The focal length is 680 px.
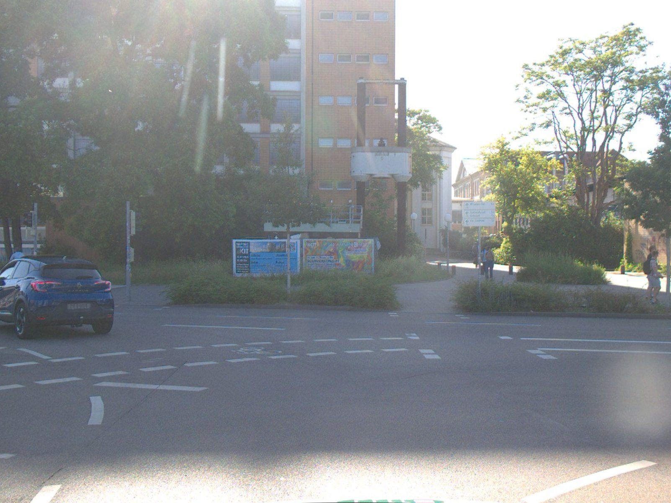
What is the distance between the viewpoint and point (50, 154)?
3215 cm

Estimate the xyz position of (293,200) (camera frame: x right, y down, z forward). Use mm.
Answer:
(-1386, -1605, 22534)

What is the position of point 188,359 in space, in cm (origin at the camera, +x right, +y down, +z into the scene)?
(-231, 163, 1075)

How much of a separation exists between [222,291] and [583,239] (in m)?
35.7

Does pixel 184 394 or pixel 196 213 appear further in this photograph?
pixel 196 213

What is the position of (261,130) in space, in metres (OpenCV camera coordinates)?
(-6.61, -10.31, 60.84)

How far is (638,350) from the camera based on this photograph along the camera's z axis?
11982 millimetres

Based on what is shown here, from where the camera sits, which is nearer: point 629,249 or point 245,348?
point 245,348

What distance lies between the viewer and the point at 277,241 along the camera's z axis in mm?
32549

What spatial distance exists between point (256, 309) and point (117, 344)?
379 inches

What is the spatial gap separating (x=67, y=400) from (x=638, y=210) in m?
18.0

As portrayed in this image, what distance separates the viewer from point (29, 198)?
105 ft

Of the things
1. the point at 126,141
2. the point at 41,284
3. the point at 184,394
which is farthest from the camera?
the point at 126,141

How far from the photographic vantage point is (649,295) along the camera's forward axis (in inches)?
892

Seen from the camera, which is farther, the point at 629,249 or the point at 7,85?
the point at 629,249

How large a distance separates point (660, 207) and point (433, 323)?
803 centimetres

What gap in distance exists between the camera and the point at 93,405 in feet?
24.2

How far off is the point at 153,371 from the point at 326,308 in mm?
12426

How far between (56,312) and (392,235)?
1236 inches

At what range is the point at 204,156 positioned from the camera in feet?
116

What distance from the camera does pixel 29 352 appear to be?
38.4 feet

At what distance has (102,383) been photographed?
28.6ft

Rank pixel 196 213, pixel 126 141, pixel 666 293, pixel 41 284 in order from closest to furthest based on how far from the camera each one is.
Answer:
pixel 41 284
pixel 666 293
pixel 196 213
pixel 126 141
